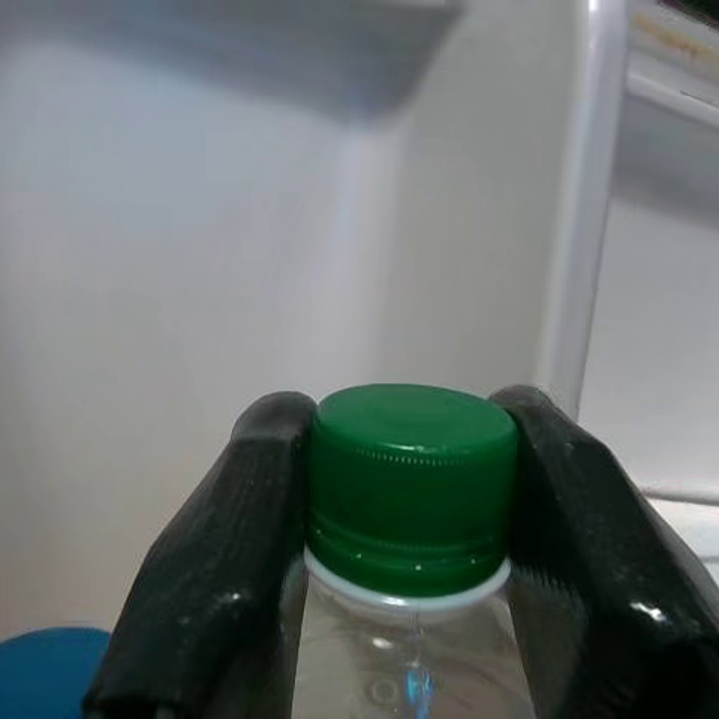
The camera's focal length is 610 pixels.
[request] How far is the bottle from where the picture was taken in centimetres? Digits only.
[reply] 7.2
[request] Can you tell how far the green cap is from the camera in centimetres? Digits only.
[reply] 6.9
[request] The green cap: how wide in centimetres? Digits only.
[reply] 2.5
